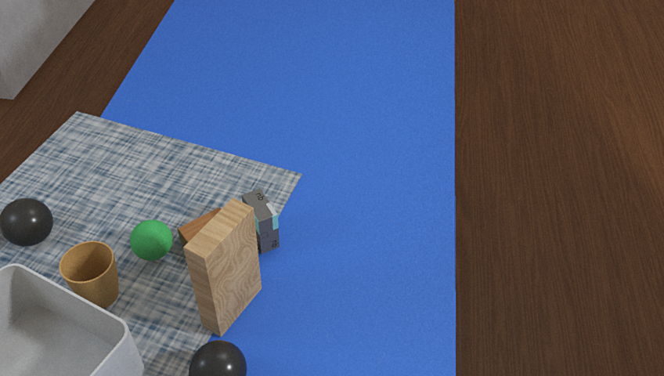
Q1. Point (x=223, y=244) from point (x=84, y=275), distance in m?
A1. 0.247

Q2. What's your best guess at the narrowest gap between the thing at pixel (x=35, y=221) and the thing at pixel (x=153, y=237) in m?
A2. 0.117

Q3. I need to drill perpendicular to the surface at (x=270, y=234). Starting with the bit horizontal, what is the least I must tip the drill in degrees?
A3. 0

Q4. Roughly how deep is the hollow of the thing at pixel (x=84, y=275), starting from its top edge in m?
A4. 0.072

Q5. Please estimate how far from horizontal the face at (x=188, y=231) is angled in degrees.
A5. 0

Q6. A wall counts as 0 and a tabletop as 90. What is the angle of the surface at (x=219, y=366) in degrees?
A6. 67

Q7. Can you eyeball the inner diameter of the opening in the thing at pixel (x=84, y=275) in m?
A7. 0.061

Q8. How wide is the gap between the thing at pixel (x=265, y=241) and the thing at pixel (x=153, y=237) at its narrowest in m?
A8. 0.104

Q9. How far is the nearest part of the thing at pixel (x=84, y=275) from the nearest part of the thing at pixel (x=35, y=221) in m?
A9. 0.091

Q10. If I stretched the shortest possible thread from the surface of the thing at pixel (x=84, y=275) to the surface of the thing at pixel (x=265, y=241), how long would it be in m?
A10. 0.183

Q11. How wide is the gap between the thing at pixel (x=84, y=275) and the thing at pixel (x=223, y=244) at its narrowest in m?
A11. 0.116

